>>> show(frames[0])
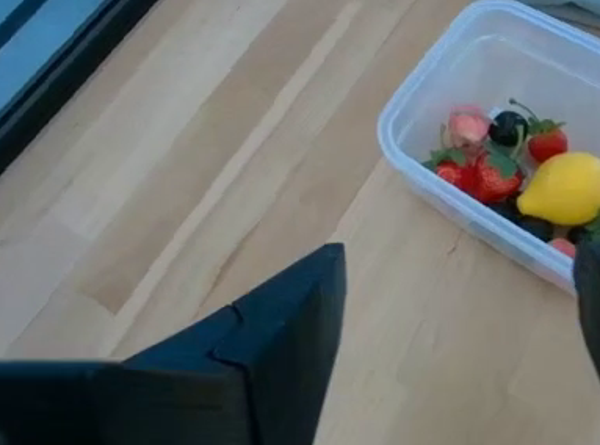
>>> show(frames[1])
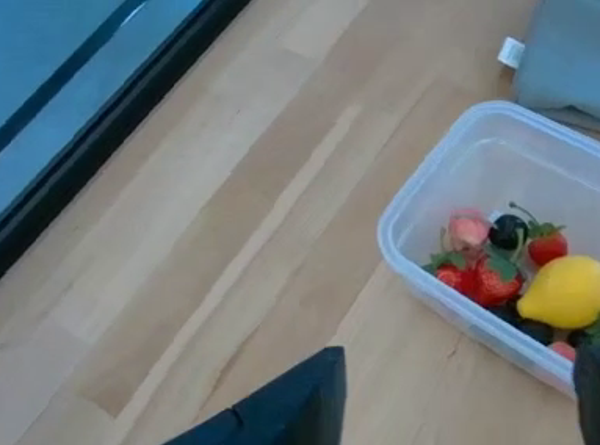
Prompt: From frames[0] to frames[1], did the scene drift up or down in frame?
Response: down

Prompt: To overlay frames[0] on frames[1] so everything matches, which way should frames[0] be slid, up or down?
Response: down

